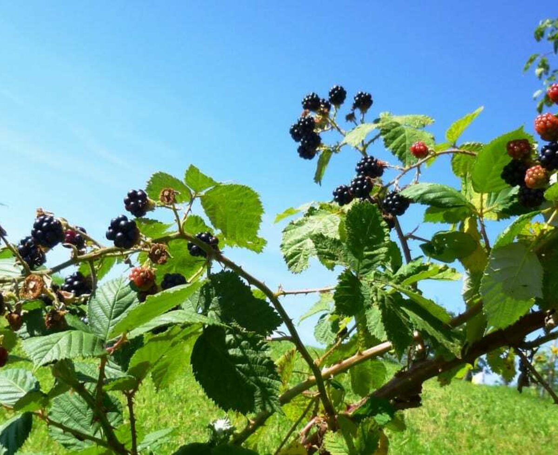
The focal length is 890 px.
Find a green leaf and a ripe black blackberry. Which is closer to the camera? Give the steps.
Green leaf: pixel (152, 308), depth ≈ 44.9 cm
Ripe black blackberry: pixel (123, 232), depth ≈ 50.9 cm
Depths: 44.9 < 50.9
Answer: green leaf
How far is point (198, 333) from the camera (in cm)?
52.2
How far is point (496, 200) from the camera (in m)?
0.648
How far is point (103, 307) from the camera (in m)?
0.505
